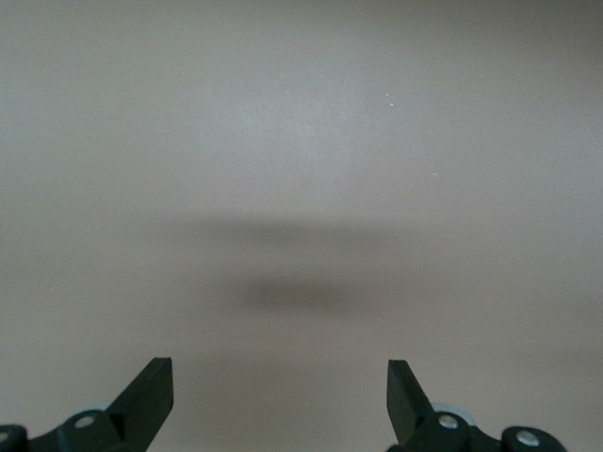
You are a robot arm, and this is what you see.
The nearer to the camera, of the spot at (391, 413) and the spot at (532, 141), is the spot at (391, 413).
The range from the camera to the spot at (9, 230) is 0.451m.
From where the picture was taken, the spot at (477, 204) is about 0.453m away.
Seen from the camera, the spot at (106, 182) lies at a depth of 0.443m.
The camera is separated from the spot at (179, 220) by 0.451m.
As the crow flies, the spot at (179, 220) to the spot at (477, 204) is 0.370m.
